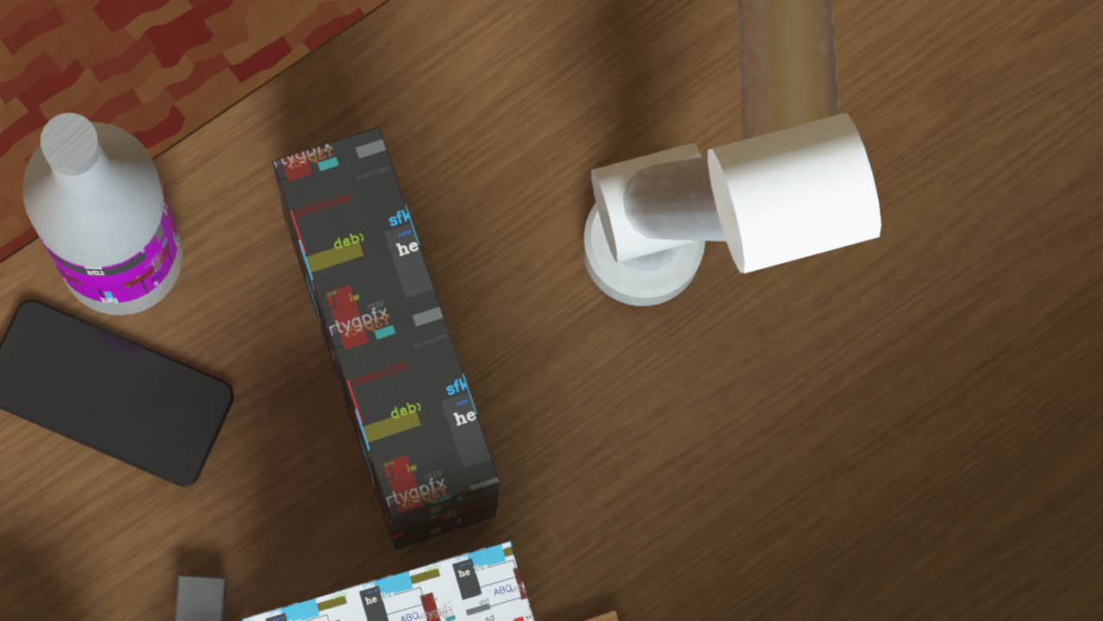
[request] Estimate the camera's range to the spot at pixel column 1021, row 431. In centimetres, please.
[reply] roughly 212 centimeters
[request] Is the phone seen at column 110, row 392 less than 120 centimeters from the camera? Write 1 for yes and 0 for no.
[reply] 0
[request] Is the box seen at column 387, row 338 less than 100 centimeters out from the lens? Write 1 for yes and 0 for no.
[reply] 0
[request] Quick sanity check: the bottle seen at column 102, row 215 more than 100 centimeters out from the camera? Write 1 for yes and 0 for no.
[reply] 1
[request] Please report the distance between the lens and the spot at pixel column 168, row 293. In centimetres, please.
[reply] roughly 212 centimeters
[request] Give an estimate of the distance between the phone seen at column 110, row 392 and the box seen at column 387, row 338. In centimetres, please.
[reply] roughly 23 centimeters
